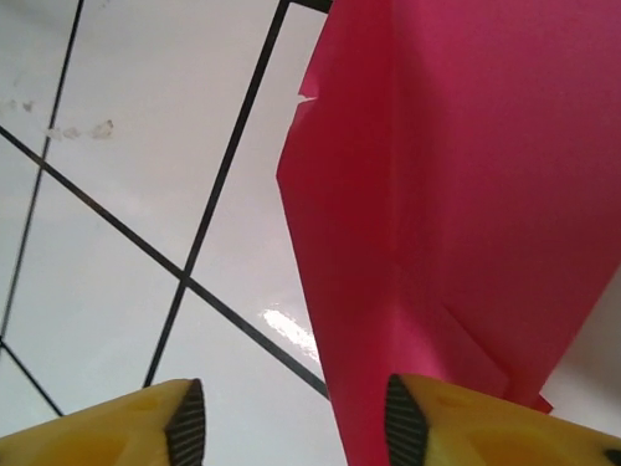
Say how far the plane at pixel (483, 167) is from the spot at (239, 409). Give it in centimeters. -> 11.1 cm
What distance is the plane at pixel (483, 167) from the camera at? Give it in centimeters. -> 11.7 cm
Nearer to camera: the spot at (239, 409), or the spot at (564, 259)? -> the spot at (564, 259)
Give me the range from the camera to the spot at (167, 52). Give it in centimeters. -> 17.1 cm
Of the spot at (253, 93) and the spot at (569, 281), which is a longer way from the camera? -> the spot at (253, 93)
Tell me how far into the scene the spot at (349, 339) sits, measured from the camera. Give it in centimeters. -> 12.7 cm
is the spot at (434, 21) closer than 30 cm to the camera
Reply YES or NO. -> YES
